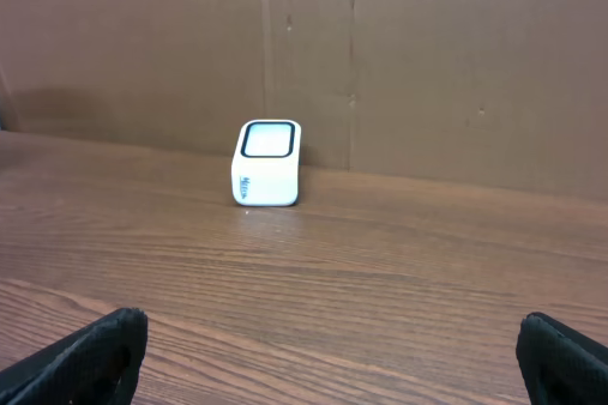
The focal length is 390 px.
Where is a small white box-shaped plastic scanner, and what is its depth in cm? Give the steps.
Location: (266, 158)
Opposite edges: (233, 162), (298, 162)
Span in the image = 298 − 233 = 65 px
Physical span ≈ 8.7 cm
Distance from the camera = focal length × physical span / span in the image = 390 × 8.7 / 65 = 52.2 cm
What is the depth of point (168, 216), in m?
0.512
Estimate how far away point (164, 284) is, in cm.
38.8
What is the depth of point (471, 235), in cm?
47.2
